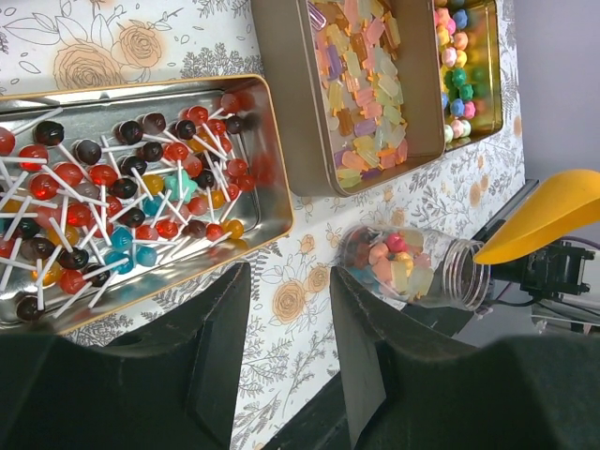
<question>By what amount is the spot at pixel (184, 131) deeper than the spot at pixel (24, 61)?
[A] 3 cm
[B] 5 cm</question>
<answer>B</answer>
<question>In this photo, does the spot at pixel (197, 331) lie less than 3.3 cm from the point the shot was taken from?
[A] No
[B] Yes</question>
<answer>A</answer>
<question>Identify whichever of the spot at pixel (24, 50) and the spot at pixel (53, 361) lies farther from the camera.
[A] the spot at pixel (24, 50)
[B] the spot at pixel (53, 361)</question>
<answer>A</answer>
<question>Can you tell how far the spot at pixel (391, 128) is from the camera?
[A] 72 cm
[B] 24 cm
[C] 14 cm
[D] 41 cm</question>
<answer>D</answer>
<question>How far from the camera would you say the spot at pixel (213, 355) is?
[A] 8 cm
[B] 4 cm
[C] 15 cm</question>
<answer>A</answer>
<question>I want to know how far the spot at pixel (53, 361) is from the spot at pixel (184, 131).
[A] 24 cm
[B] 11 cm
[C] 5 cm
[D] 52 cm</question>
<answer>A</answer>
